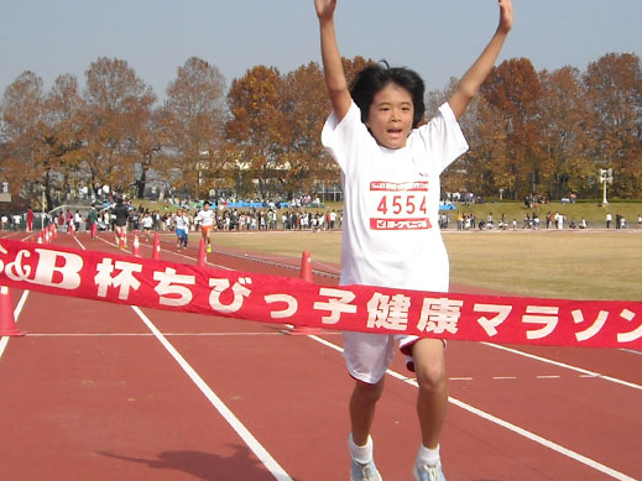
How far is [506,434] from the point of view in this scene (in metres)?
7.18

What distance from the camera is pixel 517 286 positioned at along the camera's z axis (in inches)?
798

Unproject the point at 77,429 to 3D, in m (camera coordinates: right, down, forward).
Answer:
(-1.75, 1.36, 7.41)

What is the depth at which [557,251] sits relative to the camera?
38405mm

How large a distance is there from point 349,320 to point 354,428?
5.37ft

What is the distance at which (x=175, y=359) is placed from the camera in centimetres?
1117

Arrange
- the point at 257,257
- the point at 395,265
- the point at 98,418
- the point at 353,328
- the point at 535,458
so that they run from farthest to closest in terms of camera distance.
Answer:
the point at 257,257 > the point at 98,418 > the point at 535,458 > the point at 395,265 > the point at 353,328

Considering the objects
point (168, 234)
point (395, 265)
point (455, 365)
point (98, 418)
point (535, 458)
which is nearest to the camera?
point (395, 265)

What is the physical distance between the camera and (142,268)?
3410mm

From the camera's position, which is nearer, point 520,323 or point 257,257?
point 520,323

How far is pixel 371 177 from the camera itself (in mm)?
4859

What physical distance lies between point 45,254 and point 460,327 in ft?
4.90

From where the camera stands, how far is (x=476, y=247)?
141 feet

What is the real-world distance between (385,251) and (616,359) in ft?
23.4

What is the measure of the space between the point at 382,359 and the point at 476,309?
1.16m

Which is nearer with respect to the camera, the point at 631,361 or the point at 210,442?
the point at 210,442

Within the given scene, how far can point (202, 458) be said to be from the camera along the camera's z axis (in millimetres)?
6506

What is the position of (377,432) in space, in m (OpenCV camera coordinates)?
(0.41, 1.36, 7.22)

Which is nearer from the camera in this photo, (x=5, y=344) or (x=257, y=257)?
(x=5, y=344)

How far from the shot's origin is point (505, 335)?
367 centimetres

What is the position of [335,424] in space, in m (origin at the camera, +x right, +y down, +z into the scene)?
(0.11, 1.37, 7.59)

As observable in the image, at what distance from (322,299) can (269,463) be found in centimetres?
300

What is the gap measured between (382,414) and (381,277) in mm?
3376
